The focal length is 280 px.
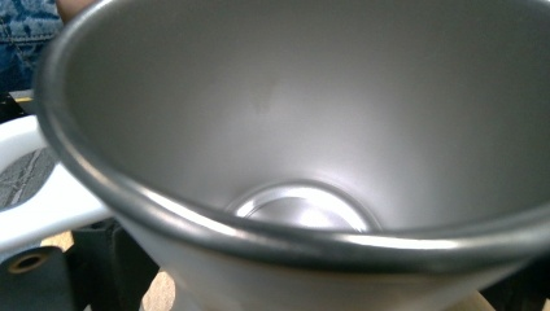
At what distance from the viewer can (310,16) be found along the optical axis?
0.245ft

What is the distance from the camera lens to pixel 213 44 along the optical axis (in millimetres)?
70

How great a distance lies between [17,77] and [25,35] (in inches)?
1.48

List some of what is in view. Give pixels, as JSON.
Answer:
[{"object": "mug", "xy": [292, 130]}]

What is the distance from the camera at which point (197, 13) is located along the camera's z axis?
0.213ft

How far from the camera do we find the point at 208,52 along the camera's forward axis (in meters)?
0.07

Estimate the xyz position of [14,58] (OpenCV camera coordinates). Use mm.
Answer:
(-204, -76, 221)

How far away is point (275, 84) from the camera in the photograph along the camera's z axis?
0.09 metres

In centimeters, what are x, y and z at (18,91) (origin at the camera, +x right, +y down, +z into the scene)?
(-21.5, -5.4, 23.5)

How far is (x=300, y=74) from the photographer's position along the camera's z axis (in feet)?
0.28

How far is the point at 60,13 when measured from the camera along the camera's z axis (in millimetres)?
212

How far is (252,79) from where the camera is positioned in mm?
84
